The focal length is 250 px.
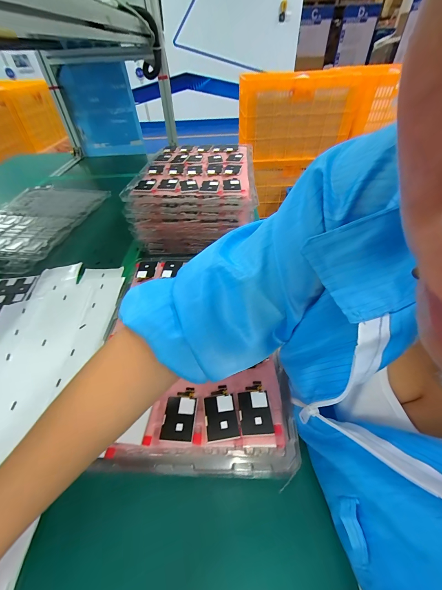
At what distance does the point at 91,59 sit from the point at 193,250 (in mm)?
850

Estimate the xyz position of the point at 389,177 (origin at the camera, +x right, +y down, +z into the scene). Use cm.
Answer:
(10.6, -7.4, 15.5)

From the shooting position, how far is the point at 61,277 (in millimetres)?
492

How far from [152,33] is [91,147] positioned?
507mm

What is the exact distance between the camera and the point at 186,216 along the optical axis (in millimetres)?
489

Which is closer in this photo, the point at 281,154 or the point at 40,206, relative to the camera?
the point at 40,206

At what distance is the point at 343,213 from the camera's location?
0.538 feet

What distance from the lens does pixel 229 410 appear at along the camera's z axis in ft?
0.92

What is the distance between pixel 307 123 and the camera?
4.128ft

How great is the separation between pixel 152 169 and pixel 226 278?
472 mm

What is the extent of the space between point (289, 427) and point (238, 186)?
1.348 feet

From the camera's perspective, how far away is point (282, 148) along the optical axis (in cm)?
133.7

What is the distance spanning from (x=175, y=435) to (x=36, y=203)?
0.71 meters

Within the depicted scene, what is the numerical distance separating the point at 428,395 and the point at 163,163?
2.036 ft

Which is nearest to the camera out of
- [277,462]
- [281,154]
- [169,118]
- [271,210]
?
[277,462]

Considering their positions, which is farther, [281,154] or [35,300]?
[281,154]

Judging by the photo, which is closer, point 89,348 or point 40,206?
point 89,348

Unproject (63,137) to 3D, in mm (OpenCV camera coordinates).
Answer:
(-1117, -1114, 1748)

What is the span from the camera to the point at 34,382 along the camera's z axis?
0.34 m

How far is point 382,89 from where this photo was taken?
3.690ft

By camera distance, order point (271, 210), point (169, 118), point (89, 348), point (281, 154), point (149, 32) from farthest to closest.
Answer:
point (271, 210)
point (281, 154)
point (169, 118)
point (149, 32)
point (89, 348)

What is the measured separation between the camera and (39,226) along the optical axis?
574 mm

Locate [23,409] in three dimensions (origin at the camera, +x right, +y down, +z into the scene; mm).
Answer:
(-248, 144, 310)
